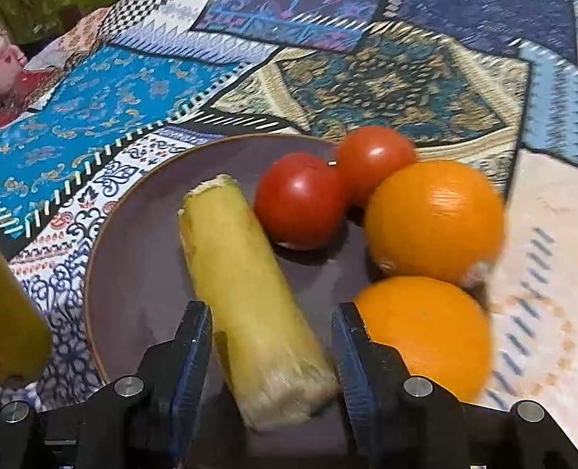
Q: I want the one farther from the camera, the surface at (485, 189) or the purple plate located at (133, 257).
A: It's the purple plate located at (133, 257).
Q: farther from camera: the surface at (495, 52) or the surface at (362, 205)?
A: The surface at (495, 52) sits farther back.
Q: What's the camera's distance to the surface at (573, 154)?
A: The surface at (573, 154) sits about 23.0 cm away.
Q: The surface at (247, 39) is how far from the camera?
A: The camera is 36.7 cm from the surface at (247, 39).
